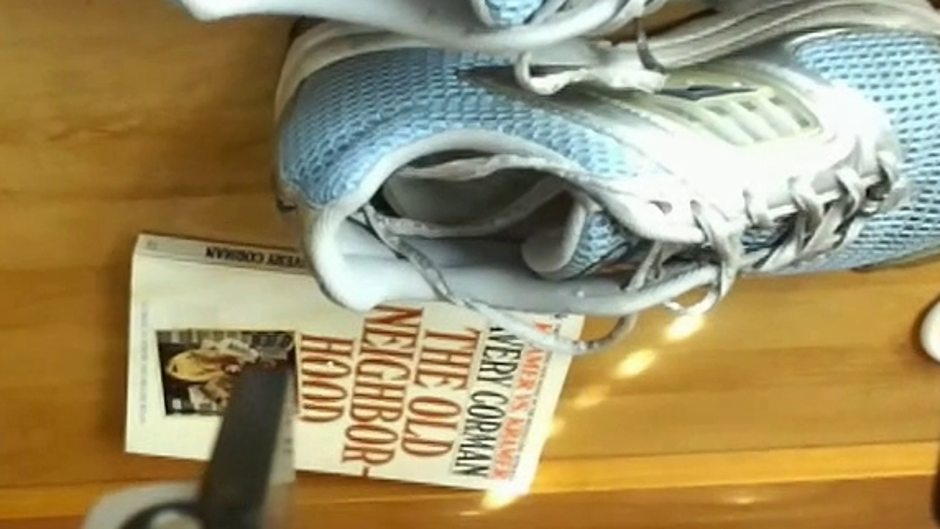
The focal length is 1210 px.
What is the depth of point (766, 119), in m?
0.355
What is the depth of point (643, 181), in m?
0.332
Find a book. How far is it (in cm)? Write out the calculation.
Location: (429, 386)
Edges: (130, 342), (561, 388)
Size in pixels = sqrt((561 - 130)^2 + (388 - 342)^2) = 433 px
Physical size ≈ 17.7 cm
Depth = focal length * physical size / size in pixels = 1210 * 17.7 / 433 = 49.5 cm
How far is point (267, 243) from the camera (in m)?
0.474
